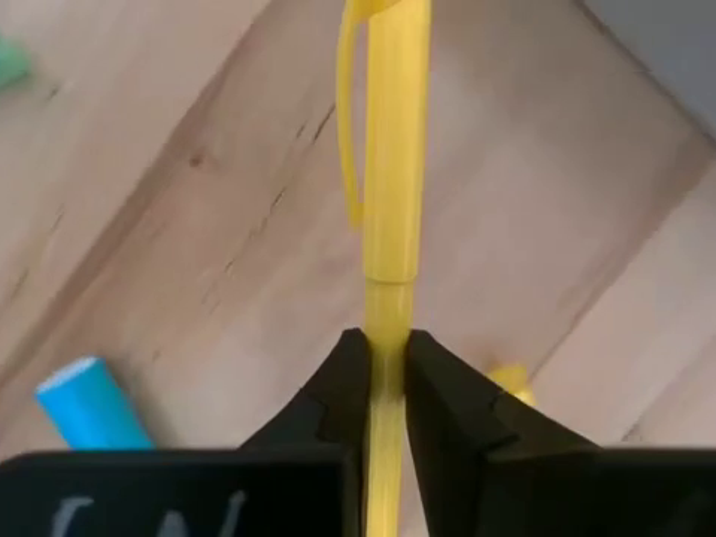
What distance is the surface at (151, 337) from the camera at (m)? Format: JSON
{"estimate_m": 0.14}
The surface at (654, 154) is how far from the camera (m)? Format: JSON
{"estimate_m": 0.16}
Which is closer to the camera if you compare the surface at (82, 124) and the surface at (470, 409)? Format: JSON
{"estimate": "surface at (470, 409)"}
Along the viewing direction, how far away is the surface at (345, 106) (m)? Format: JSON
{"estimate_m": 0.14}
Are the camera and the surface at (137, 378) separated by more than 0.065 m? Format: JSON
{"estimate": true}
